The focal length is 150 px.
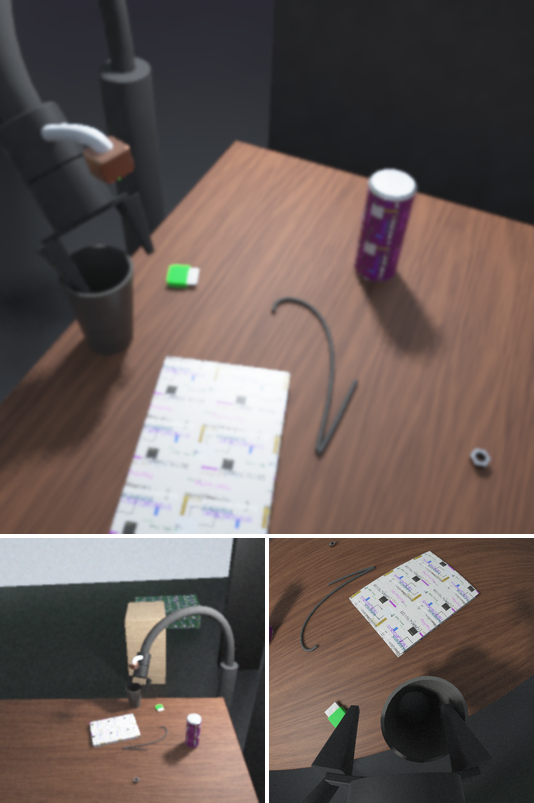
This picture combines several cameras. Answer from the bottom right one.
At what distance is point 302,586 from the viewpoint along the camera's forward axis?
24.6 centimetres

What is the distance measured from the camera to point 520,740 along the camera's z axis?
800 mm

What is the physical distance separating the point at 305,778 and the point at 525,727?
5.309 feet

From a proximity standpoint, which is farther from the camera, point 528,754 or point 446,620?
point 528,754

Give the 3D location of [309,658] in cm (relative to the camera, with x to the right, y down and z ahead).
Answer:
(-15.5, -2.1, 22.7)

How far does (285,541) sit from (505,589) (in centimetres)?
66.3

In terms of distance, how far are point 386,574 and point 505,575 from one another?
276mm

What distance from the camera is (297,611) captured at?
0.238 metres

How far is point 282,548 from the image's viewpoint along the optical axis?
0.268 m

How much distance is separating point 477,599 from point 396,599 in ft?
0.505

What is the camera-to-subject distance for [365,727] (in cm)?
21.6

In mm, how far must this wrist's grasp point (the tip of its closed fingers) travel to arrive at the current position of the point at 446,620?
173

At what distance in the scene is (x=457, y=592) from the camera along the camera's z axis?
229 mm

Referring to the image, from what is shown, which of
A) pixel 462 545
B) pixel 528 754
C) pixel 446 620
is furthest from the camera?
pixel 528 754

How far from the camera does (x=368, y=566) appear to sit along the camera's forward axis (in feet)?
0.819

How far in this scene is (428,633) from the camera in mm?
233

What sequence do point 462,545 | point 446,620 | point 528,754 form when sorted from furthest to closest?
point 528,754 → point 462,545 → point 446,620

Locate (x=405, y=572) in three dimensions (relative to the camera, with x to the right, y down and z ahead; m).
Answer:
(0.011, -0.171, 0.232)

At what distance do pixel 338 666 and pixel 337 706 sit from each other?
61mm

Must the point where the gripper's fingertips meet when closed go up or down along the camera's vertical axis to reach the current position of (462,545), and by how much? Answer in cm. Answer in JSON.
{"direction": "up", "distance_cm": 33.0}

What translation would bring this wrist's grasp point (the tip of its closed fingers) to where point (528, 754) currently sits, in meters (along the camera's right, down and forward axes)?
(1.008, 0.603, 0.655)

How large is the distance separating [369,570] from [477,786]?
1261mm

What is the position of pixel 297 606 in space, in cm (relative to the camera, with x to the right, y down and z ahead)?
(-20.5, -13.0, 23.9)

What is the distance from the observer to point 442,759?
2.586 feet

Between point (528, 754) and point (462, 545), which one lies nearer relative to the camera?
point (462, 545)
